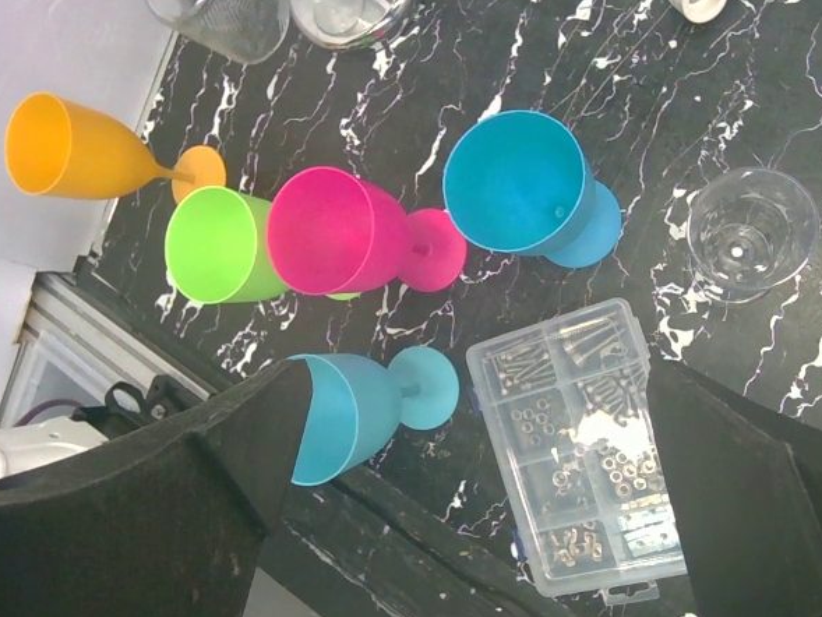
### Suppose a straight sweep across the picture passes the green cup at (x=215, y=239) and then the blue cup at (x=531, y=207). Does it end on the right or left side?
Right.

### If the blue cup at (x=531, y=207) drifted to the left in the image, would it gain clearance from the green cup at (x=215, y=239)?
No.

### Nudging the pink cup at (x=346, y=242) sideways with fingers on its left side in the camera's view: toward the gripper or away from the gripper?
Toward the gripper.

